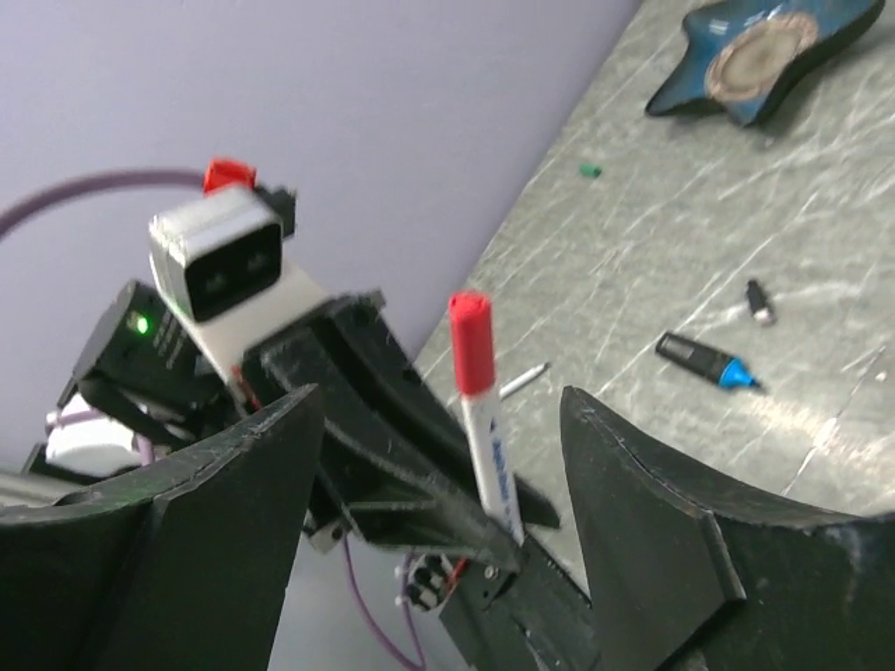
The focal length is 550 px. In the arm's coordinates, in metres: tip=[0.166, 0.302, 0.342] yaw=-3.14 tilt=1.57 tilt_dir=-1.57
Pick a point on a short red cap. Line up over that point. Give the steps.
Short red cap: pixel (470, 306)
Spot straight below the gripper: (857, 611)
Offset right in the picture ≈ 0.017 m (measured parallel to the ground, though from here the point appears left of the landing spot)
Offset up in the picture ≈ 0.022 m
Picture right, in the arm's axes = (cos(yaw), sin(yaw)) = (cos(-3.14), sin(-3.14)) = (-1.000, -0.002)
Picture up, in the arm's axes = (-sin(yaw), cos(yaw)) = (0.002, -1.000)
Move = offset right × picture right + offset up × picture up = 0.017 × (-1.000, -0.002) + 0.022 × (0.002, -1.000) = (-0.017, -0.022) m
New position = tip + move = (0.166, 0.302) + (-0.017, -0.022) = (0.149, 0.280) m
Distance to move = √((-0.017)² + (-0.022)²) = 0.028 m
Lined up already (within 0.02 m)? 0.028 ≥ 0.02, so no
